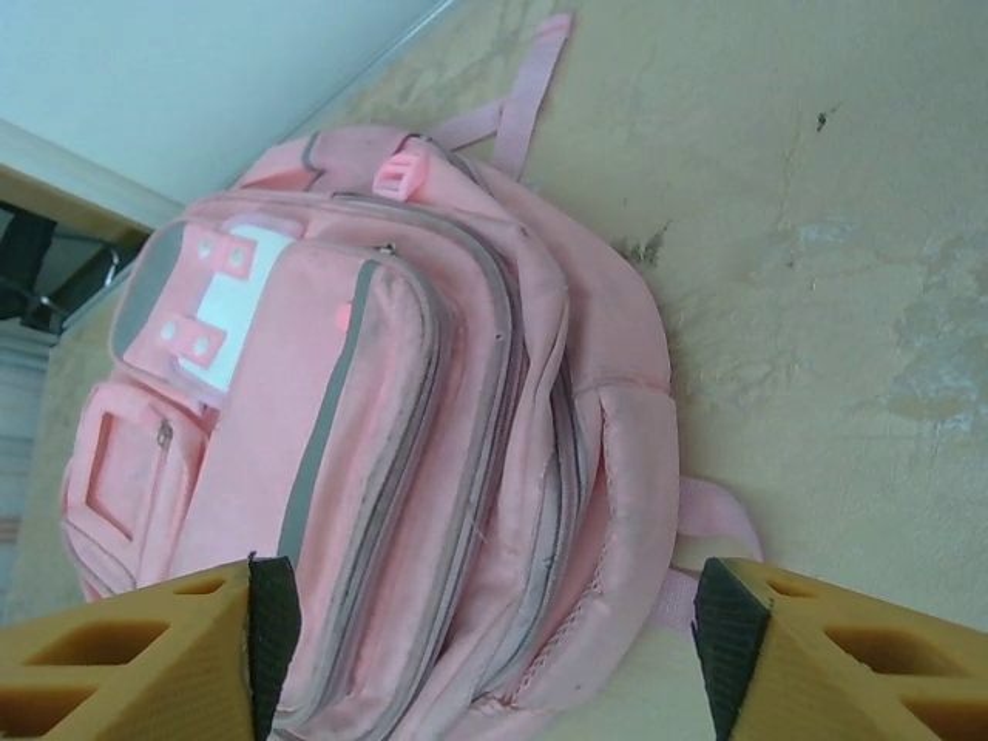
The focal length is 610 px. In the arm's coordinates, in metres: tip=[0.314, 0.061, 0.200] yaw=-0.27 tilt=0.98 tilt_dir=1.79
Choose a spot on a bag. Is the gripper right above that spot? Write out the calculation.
Bag: pixel (386, 448)
Where the gripper would land: (774, 590)
Gap right in the picture ≈ -0.125 m
Gap up in the picture ≈ 0.056 m
Picture right, in the arm's axes = (cos(yaw), sin(yaw)) = (cos(-0.27), sin(-0.27)) = (0.964, -0.267)
Picture up, in the arm's axes = (-sin(yaw), cos(yaw)) = (0.267, 0.964)
Move = gap right × picture right + gap up × picture up = -0.125 × (0.964, -0.267) + 0.056 × (0.267, 0.964) = (-0.106, 0.087) m
New position = tip + move = (0.314, 0.061) + (-0.106, 0.087) = (0.208, 0.148) m
Length of the move = √((-0.106)² + 0.087²) = 0.137 m
Lined up (within 0.02 m)? 0.137 ≥ 0.02, so no
